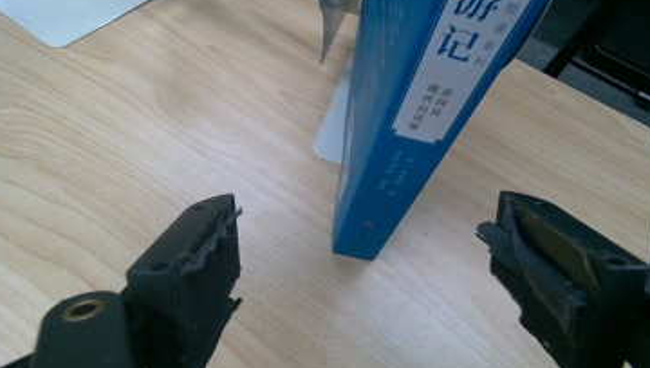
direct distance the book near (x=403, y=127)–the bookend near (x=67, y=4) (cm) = 33.5
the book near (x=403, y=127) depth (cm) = 14.0
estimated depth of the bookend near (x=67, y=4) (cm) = 33.1
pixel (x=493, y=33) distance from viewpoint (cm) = 10.4
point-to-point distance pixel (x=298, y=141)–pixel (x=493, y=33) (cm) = 19.6
